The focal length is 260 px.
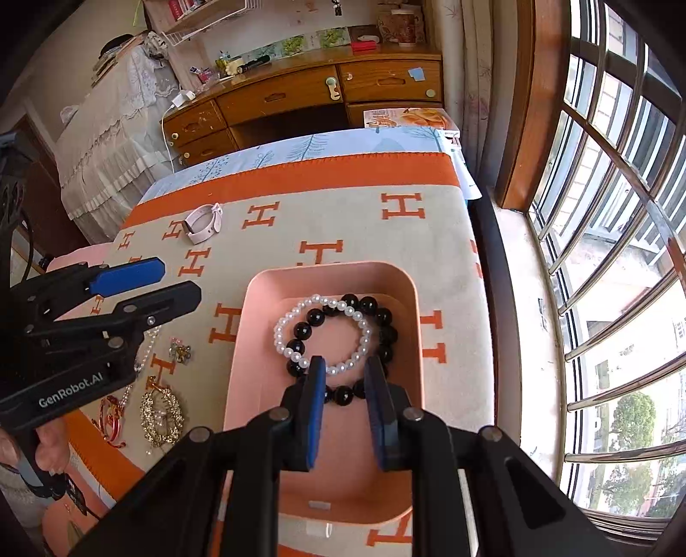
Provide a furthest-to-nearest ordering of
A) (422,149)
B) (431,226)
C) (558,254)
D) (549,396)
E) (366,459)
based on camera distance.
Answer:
(558,254) → (549,396) → (422,149) → (431,226) → (366,459)

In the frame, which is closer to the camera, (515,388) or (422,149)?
(422,149)

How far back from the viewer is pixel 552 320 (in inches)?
19.68

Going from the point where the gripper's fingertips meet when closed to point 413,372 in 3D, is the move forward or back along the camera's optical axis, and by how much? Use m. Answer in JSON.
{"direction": "forward", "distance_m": 0.039}

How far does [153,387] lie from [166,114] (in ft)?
4.081

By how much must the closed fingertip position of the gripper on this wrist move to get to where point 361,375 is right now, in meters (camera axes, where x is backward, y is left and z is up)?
(-0.062, -0.012, -0.023)

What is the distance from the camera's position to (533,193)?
591mm

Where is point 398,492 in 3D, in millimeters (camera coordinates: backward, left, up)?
(-137, -37, -132)

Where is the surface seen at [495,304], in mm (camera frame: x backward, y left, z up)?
(-724, -474, -29)

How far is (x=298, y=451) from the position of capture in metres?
0.067

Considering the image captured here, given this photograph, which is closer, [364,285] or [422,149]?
[364,285]

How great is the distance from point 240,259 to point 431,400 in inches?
9.56

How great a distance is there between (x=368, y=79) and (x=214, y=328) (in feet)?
2.834

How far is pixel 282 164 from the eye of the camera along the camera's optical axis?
36.3 centimetres

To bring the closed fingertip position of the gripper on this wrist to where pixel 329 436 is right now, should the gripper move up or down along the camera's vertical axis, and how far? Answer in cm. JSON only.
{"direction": "down", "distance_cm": 6.8}

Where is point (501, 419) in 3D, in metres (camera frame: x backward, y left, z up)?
(-0.544, -0.416, -0.328)

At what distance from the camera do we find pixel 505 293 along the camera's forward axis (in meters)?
0.625

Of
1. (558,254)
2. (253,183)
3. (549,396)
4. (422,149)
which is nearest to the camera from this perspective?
(422,149)

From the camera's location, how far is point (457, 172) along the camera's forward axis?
1.437 feet

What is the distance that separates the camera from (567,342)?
1.454 ft

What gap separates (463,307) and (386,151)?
25.9cm

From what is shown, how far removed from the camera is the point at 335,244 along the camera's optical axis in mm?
264

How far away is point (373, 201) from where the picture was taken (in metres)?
0.285

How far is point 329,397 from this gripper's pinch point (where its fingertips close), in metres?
0.068

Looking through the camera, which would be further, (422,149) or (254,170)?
(254,170)

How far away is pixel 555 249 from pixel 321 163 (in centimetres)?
67.0

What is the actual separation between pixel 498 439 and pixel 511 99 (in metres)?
0.794
